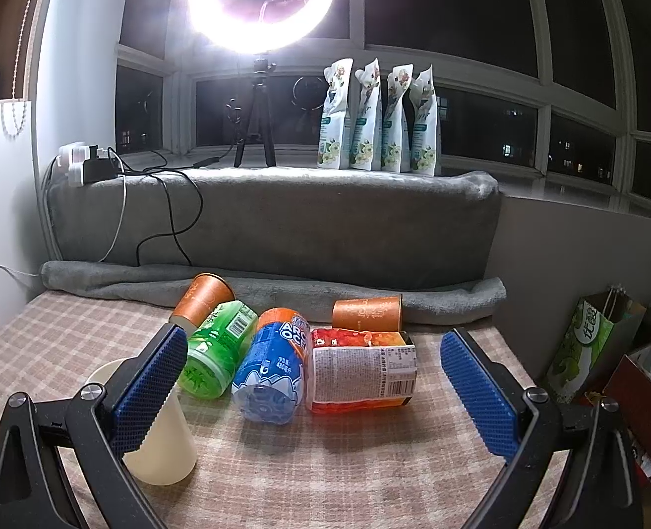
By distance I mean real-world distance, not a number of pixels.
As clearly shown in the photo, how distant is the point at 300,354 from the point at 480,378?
0.790ft

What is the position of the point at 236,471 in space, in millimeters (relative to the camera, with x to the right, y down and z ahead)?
(-74, 183, 214)

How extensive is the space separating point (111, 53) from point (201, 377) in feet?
2.873

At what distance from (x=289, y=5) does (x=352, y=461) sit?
0.665 m

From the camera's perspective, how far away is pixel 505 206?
0.423m

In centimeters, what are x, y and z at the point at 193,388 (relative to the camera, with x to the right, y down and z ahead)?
(-13.6, 13.4, 28.2)

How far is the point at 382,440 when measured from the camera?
25.5 cm

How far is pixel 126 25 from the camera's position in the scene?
1.834ft

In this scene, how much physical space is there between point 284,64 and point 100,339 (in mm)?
1110

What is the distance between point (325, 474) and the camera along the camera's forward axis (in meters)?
0.219

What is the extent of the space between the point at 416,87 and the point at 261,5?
0.345 m

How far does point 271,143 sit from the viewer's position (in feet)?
1.604

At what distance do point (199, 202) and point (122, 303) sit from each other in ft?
0.736

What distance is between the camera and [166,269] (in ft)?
1.489

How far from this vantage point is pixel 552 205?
16.53 inches

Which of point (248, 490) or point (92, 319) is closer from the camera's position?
point (248, 490)

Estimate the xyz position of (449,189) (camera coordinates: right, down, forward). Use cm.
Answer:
(18.5, -10.9, 41.9)

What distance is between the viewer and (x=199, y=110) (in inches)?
42.83

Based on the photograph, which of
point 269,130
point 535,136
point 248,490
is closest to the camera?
point 248,490

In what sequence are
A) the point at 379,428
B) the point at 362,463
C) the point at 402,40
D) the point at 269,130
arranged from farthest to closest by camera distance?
the point at 402,40 > the point at 269,130 > the point at 379,428 > the point at 362,463

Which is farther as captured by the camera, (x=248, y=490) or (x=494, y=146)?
(x=494, y=146)

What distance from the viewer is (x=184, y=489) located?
0.185 meters

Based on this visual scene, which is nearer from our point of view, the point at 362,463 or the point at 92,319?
the point at 362,463
